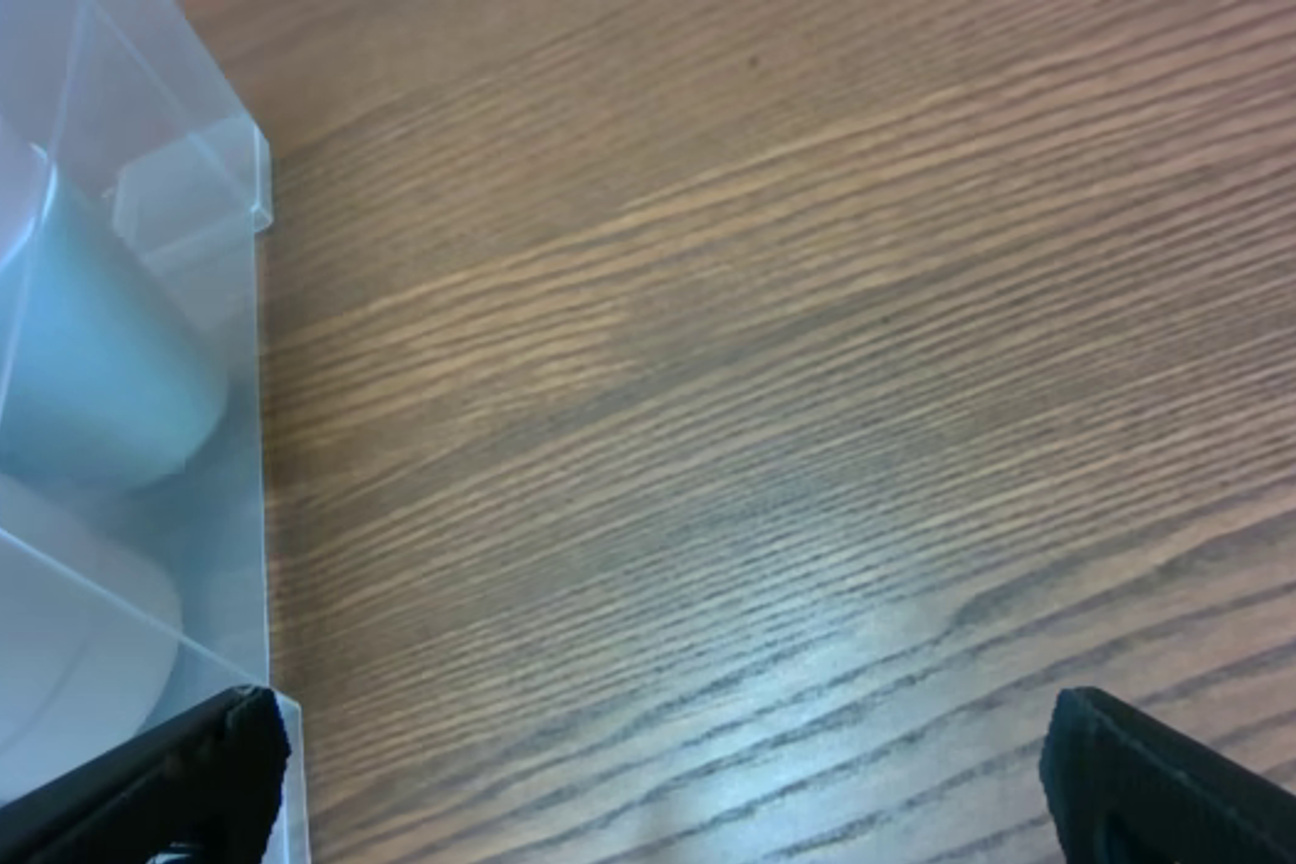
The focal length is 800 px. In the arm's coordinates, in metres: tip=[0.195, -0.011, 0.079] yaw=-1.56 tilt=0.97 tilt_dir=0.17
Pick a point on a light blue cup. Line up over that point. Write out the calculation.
Light blue cup: at (112, 398)
Going straight down, the gripper lands at: (750, 811)
Error right in the image ≈ -0.152 m
Error up in the image ≈ 0.094 m
Image right, in the arm's axes = (cos(yaw), sin(yaw)) = (cos(-1.56), sin(-1.56)) = (0.011, -1.000)
Image up, in the arm's axes = (-sin(yaw), cos(yaw)) = (1.000, 0.011)
Move = error right · image right + error up · image up = -0.152 · (0.011, -1.000) + 0.094 · (1.000, 0.011) = (0.092, 0.153) m
Target = tip + move = (0.195, -0.011) + (0.092, 0.153) = (0.287, 0.142) m
Length of the move = √(0.092² + 0.153²) = 0.179 m
Already lined up (within 0.02 m)? 0.179 ≥ 0.02, so no
